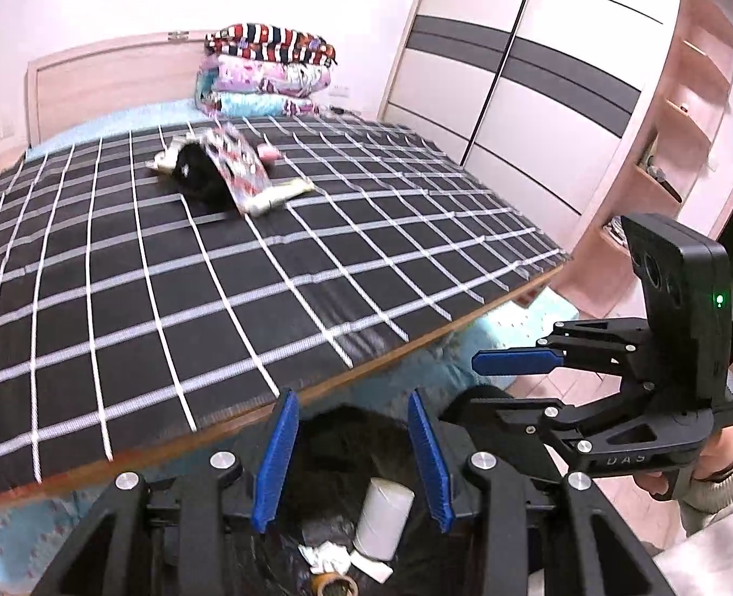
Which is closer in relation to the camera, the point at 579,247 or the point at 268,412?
the point at 268,412

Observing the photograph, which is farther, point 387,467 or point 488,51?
point 488,51

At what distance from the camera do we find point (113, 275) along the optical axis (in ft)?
0.616

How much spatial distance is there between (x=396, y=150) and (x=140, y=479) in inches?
22.41

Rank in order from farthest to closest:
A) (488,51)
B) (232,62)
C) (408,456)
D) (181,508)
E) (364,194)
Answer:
(488,51) > (232,62) > (364,194) > (408,456) > (181,508)

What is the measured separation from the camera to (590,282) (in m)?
1.719

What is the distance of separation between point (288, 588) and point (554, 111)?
205.7 centimetres

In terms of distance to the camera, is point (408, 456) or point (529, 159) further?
point (529, 159)

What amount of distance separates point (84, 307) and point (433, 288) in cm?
27.2

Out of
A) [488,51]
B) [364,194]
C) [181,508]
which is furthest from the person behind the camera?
[488,51]

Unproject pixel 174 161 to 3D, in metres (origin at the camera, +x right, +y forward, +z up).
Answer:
(-0.206, 0.292, 0.152)

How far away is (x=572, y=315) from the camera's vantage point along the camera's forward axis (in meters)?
0.891

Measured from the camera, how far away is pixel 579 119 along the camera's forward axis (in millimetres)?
1262

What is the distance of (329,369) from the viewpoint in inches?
7.41

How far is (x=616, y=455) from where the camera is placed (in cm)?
9.7

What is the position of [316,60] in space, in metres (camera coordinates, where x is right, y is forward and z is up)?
(-0.243, 1.386, 1.247)

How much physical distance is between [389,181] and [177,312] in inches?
12.70

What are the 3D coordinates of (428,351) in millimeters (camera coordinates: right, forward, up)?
(116, 603, -99)

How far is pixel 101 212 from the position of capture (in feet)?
0.752

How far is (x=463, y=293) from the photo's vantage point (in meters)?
0.285

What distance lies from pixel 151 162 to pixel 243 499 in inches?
15.71

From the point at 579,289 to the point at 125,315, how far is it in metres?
2.214

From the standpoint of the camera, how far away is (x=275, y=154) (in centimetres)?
35.7
